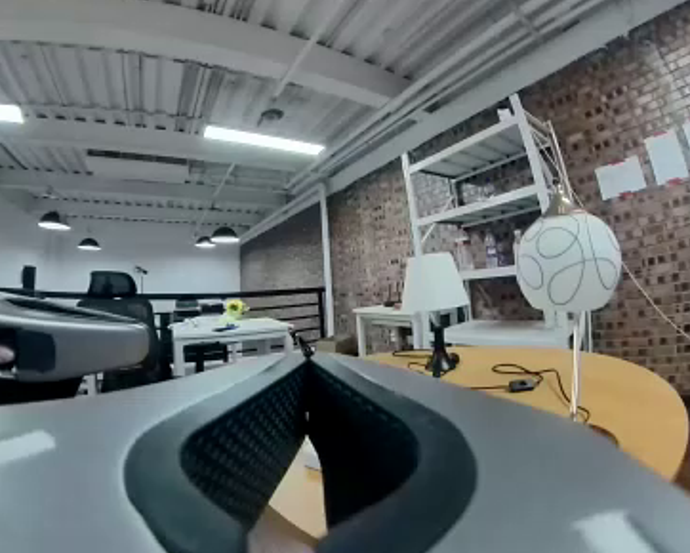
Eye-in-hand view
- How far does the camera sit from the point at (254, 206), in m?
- Roughly 4.42 meters.
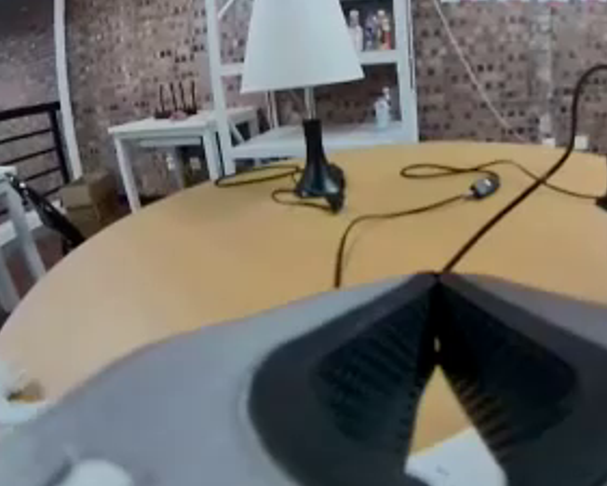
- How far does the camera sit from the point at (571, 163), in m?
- Roughly 0.47 meters.
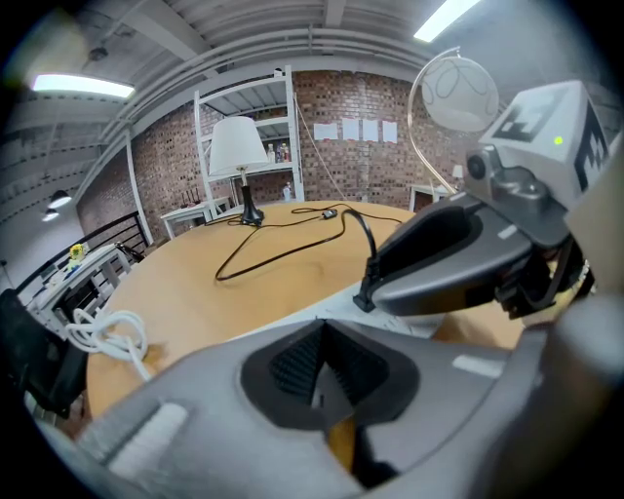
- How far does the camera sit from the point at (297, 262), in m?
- Roughly 0.24 meters.
